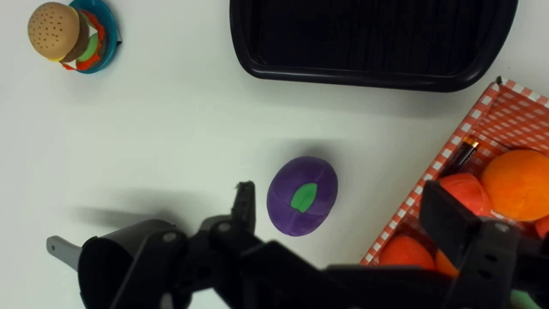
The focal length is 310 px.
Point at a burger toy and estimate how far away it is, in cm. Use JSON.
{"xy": [73, 33], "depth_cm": 36.6}
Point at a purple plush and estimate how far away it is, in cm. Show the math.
Pixel: (302, 194)
Endpoints: (281, 231), (321, 159)
Apparent size = √((321 − 281)² + (231 − 159)²) = 82 px
Physical size ≈ 8.1 cm
Distance from the camera = focal length × physical size / apparent size = 310 × 8.1 / 82 = 30.6 cm
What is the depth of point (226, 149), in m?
0.377
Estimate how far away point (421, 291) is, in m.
0.086
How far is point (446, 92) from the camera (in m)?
0.282
